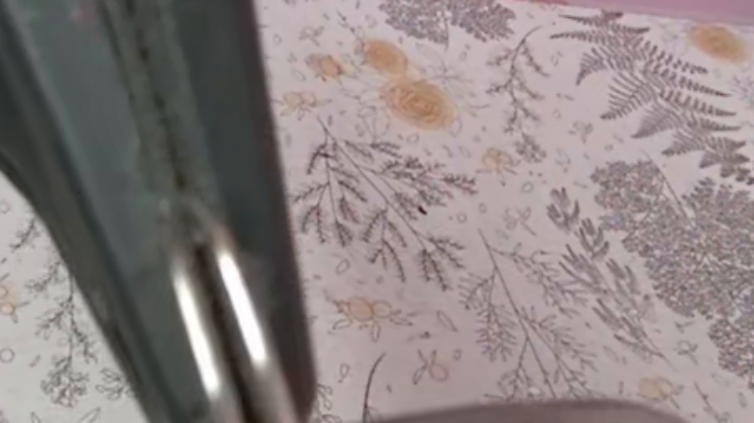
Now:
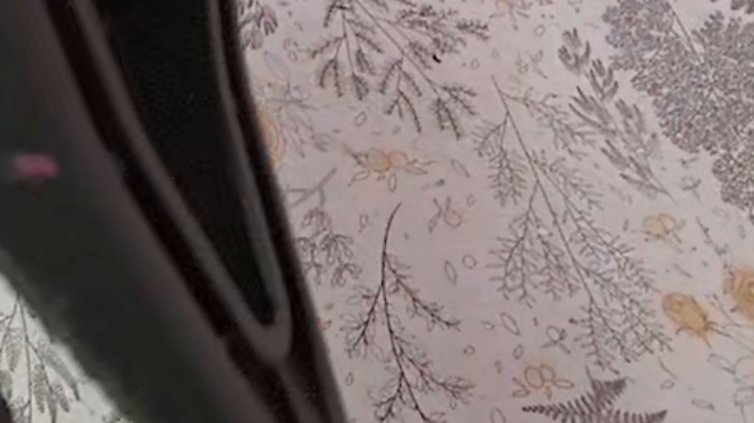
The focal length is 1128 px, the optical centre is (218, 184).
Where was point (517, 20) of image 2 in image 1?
[504, 177]
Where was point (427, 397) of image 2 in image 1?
out of view
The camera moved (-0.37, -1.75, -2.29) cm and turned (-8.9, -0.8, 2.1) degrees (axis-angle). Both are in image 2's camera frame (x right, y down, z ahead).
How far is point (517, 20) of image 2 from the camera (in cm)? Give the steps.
Match in image 1: (504, 177)
Lens distortion: small, but non-square pixels can throw off triangulation
Depth ~ 59.2 cm
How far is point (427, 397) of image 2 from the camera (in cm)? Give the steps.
Match in image 1: out of view, so can't triangulate
Depth ~ 44.6 cm
